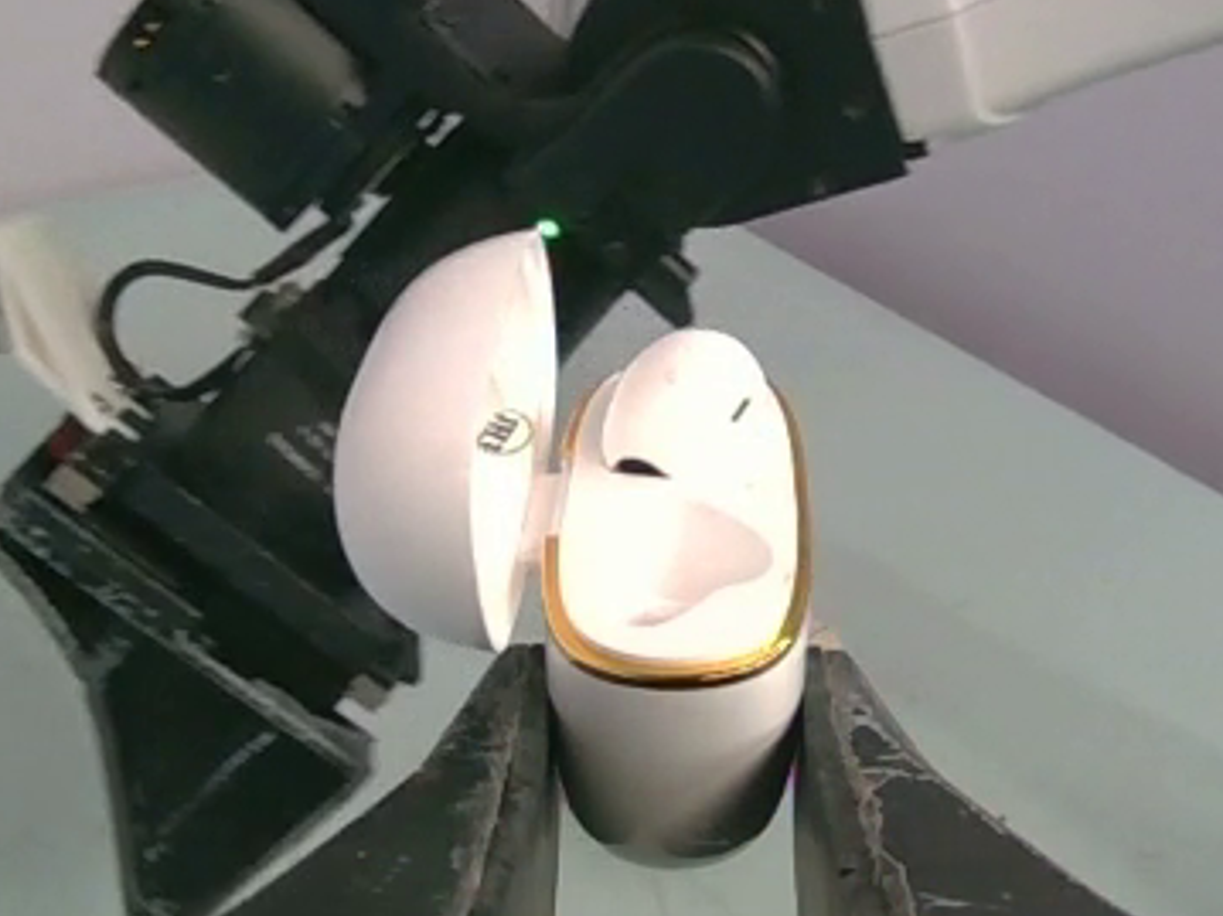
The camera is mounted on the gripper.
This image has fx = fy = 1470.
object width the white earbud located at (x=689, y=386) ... 0.5 inches
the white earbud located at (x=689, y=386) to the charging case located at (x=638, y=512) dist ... 0.7 inches
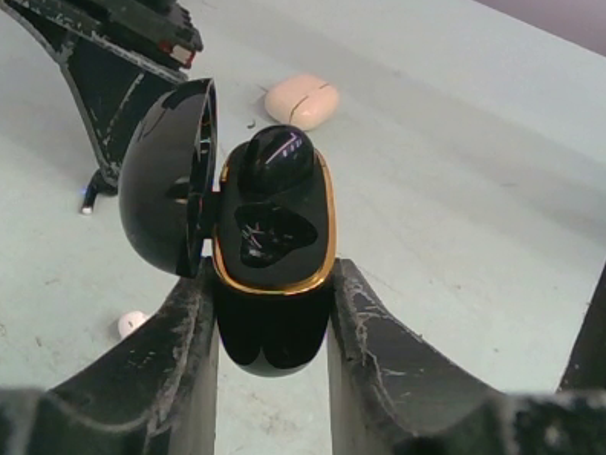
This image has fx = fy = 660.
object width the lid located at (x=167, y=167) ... 0.6 inches
